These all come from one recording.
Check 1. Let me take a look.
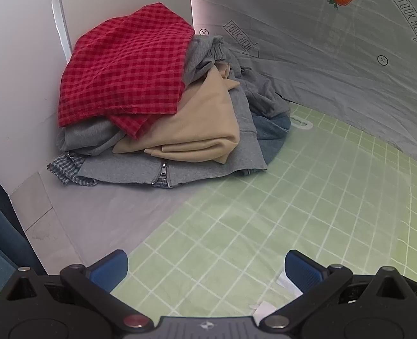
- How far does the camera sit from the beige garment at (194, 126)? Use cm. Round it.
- About 39 centimetres
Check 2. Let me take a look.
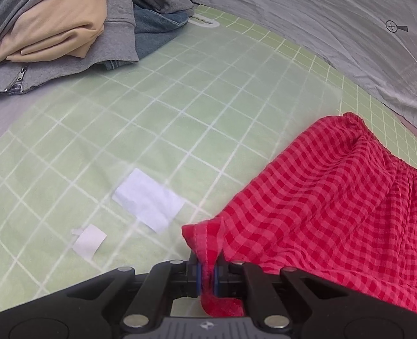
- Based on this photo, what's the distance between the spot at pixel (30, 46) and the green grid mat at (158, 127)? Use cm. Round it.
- About 24 centimetres
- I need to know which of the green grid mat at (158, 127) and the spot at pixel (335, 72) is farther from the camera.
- The spot at pixel (335, 72)
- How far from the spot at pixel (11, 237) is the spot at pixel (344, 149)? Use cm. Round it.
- About 39 centimetres
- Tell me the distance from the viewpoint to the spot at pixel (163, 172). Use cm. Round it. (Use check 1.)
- About 40 centimetres
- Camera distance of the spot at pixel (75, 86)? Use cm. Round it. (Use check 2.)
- About 27 centimetres
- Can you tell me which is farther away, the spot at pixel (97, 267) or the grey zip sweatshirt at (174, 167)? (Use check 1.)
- The grey zip sweatshirt at (174, 167)
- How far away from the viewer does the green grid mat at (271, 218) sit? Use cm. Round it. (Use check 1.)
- About 34 centimetres
